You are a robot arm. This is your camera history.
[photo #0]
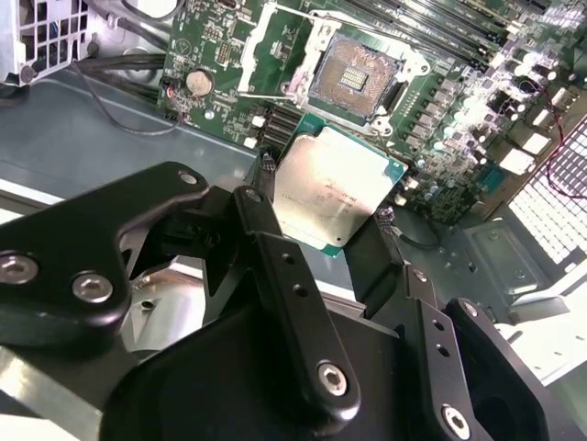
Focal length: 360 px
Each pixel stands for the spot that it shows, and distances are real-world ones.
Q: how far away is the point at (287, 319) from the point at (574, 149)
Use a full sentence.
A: Between the point at (574, 149) and the point at (287, 319), the distance is 29.8 centimetres.
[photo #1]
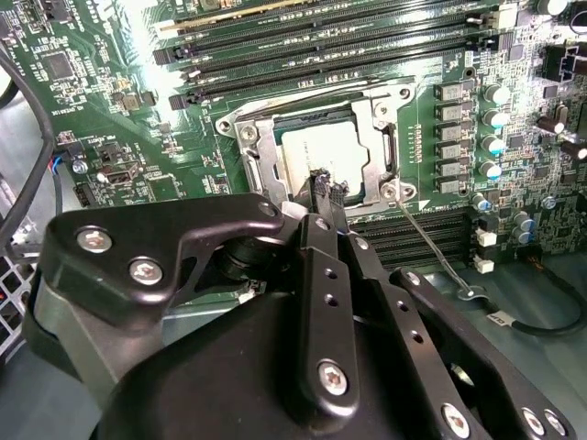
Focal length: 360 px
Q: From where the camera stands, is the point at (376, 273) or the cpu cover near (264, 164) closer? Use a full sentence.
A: Of the point at (376, 273) and the cpu cover near (264, 164), the camera is closer to the point at (376, 273).
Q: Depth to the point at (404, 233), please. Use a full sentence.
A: From the viewpoint of this photo, the point at (404, 233) is 22.3 centimetres away.
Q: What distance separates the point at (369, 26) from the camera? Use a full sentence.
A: Measured from the camera, the point at (369, 26) is 16.6 centimetres away.
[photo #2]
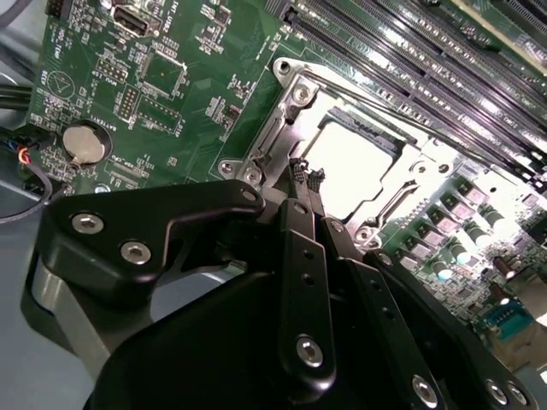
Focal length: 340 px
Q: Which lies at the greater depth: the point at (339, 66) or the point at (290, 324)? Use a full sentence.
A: Measured from the camera, the farther of the point at (339, 66) and the point at (290, 324) is the point at (339, 66).
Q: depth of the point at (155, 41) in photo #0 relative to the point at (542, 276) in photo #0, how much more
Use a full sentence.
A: Seen from the camera, the point at (155, 41) in photo #0 lies further off than the point at (542, 276) in photo #0 by about 3.8 centimetres.
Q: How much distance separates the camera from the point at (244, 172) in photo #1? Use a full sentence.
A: The distance between the lens and the point at (244, 172) in photo #1 is 20.0 centimetres.
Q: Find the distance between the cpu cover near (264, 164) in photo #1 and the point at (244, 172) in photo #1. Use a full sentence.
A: distance from the cpu cover near (264, 164) in photo #1 to the point at (244, 172) in photo #1 is roughly 1.2 centimetres
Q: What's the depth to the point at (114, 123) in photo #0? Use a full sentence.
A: The point at (114, 123) in photo #0 sits 27.7 centimetres from the camera.
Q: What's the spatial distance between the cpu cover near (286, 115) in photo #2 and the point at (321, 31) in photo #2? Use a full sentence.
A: A string stretched from the cpu cover near (286, 115) in photo #2 to the point at (321, 31) in photo #2 would measure 3.7 centimetres.
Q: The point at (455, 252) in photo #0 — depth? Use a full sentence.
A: The depth of the point at (455, 252) in photo #0 is 31.1 centimetres.
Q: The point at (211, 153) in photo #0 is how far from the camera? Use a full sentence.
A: The photo places the point at (211, 153) in photo #0 at a depth of 30.1 centimetres.
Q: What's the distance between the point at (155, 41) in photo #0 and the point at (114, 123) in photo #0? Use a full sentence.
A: The real-world distance between the point at (155, 41) in photo #0 and the point at (114, 123) in photo #0 is approximately 7.6 centimetres.
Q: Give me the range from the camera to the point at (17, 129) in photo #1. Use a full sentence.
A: The camera sees the point at (17, 129) in photo #1 at a depth of 20.7 centimetres.
